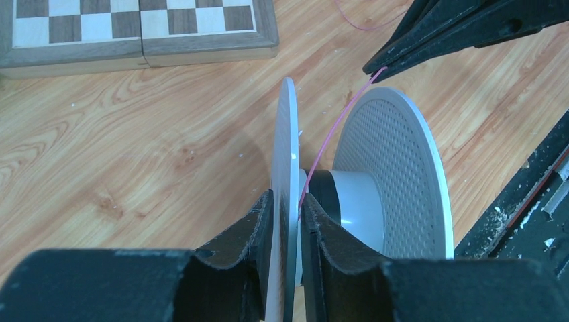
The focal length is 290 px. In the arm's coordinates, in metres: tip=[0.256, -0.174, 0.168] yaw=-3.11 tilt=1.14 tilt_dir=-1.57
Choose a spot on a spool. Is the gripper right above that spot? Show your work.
Spool: pixel (380, 194)
Where the gripper would land: (287, 197)
Error right in the image: about 0.059 m
Error up in the image: about 0.007 m
Image right, in the arm's axes = (cos(yaw), sin(yaw)) = (cos(-3.11), sin(-3.11)) = (-1.000, -0.032)
Image up, in the arm's axes = (-sin(yaw), cos(yaw)) = (0.032, -1.000)
Move = error right * image right + error up * image up = 0.059 * (-1.000, -0.032) + 0.007 * (0.032, -1.000) = (-0.059, -0.009) m
Target = tip + move = (0.256, -0.174) + (-0.059, -0.009) = (0.197, -0.183) m
Distance to move = sqrt((-0.059)^2 + (-0.009)^2) = 0.060 m
Lined up (within 0.02 m)? 0.060 >= 0.02, so no
